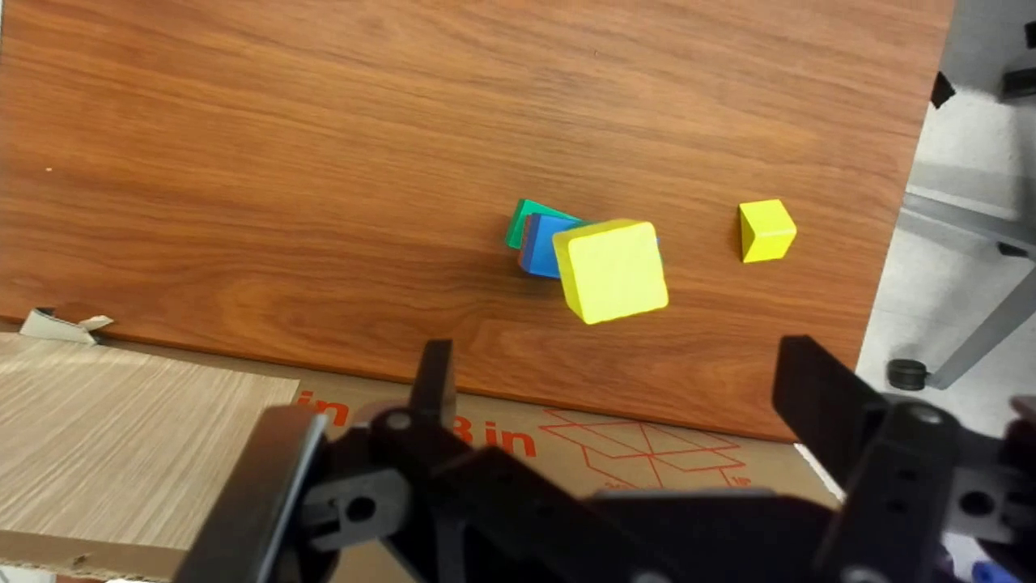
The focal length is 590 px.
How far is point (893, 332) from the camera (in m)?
1.279
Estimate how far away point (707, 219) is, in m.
0.415
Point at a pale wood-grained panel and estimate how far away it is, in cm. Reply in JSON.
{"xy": [145, 437], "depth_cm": 32.5}
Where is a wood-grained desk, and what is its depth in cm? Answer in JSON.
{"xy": [323, 145], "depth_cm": 38.0}
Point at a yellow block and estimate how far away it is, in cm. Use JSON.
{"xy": [620, 273], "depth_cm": 19.8}
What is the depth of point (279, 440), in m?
0.103
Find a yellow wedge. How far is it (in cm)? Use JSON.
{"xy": [768, 231], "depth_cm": 39.4}
